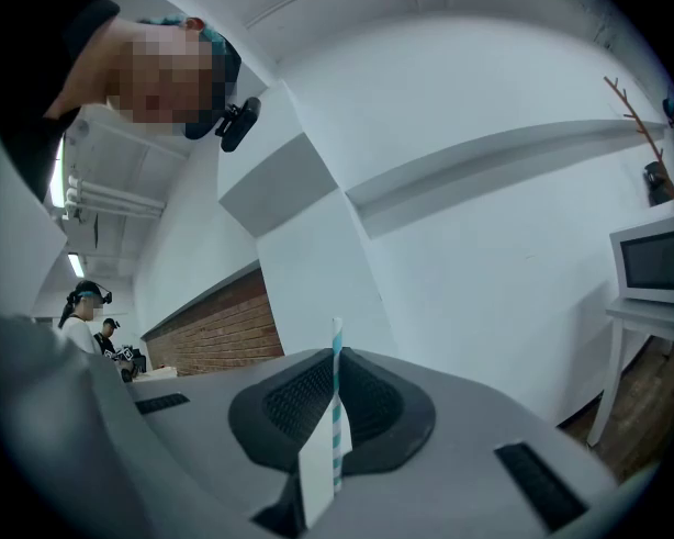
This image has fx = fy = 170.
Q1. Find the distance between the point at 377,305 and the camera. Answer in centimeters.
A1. I'd estimate 43.1 cm.

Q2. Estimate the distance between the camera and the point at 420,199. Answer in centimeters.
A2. That's 54.2 cm.

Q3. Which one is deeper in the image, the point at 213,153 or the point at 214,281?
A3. The point at 213,153.

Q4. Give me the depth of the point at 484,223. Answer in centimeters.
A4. The depth is 45.5 cm.

